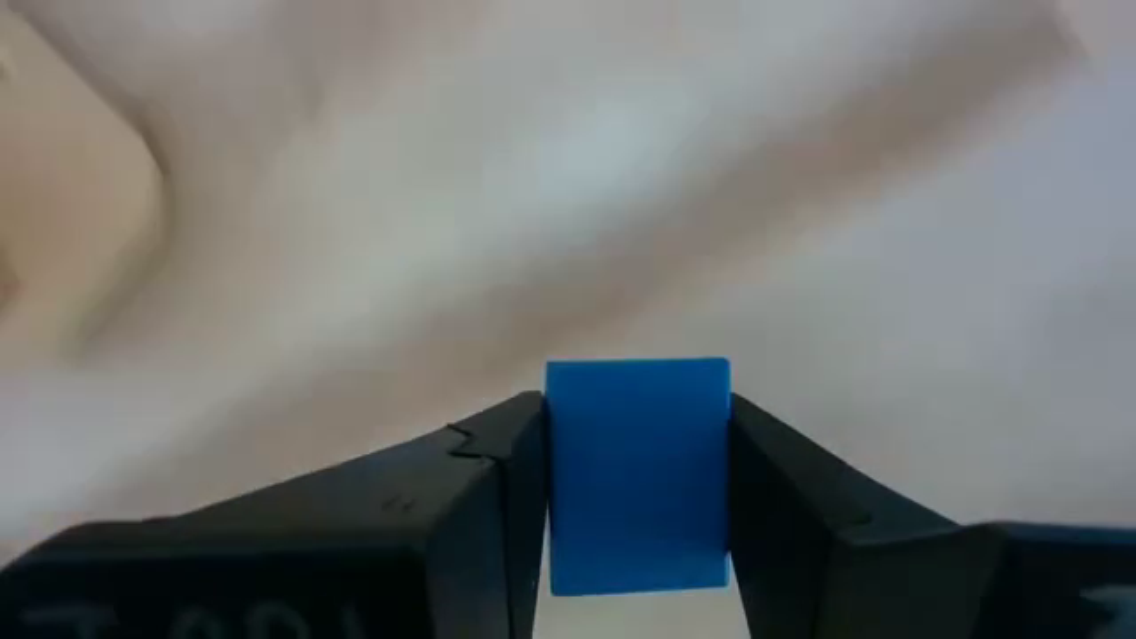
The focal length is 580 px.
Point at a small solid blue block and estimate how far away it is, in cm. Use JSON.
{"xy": [641, 409], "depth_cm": 9.2}
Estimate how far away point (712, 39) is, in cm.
14.9
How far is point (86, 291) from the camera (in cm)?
15.5
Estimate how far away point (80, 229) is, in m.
0.158
